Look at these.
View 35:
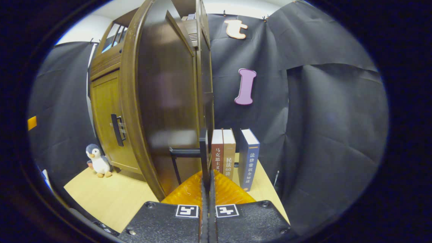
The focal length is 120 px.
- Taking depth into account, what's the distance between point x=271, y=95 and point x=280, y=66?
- 11.2 in
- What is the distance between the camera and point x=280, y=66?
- 30.7 in
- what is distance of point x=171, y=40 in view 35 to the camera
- 5.4 in
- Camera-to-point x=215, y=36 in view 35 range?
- 29.3 in
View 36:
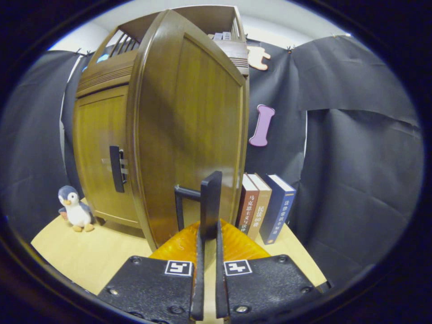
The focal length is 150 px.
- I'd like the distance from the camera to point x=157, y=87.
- 3.9 in
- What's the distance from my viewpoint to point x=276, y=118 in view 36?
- 35.1 in
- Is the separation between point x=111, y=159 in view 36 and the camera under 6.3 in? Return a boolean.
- false
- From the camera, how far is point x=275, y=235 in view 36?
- 17.3 in
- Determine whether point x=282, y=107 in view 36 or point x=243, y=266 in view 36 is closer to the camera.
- point x=243, y=266 in view 36
